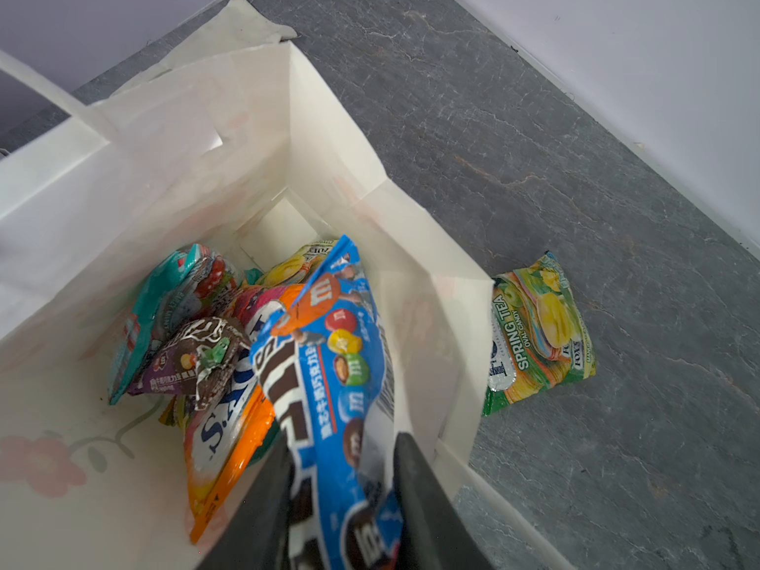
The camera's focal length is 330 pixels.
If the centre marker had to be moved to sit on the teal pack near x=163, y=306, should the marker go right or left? left
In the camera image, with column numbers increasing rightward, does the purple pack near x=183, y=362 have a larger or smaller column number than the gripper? smaller
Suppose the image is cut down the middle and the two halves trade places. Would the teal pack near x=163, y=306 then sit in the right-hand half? yes
